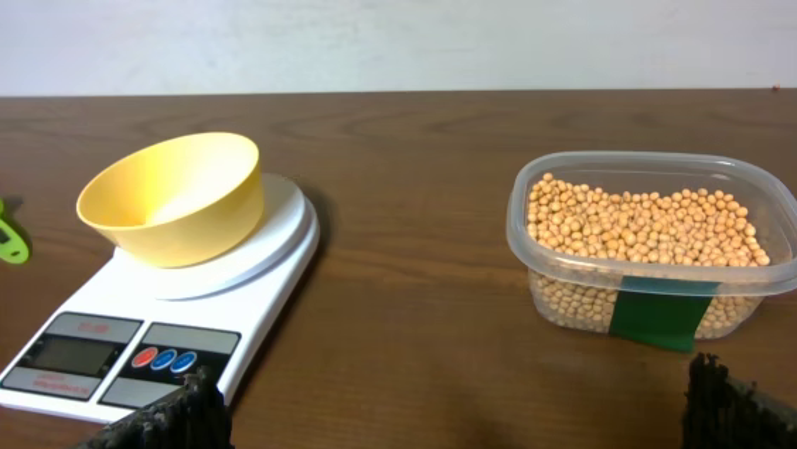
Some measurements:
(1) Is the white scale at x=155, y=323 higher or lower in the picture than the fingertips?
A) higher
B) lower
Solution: A)
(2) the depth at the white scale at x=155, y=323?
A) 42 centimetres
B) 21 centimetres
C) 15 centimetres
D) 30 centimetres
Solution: D)
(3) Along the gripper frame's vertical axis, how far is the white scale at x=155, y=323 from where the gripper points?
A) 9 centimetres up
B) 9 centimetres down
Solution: B)
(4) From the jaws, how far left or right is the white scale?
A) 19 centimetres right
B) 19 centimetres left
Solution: B)
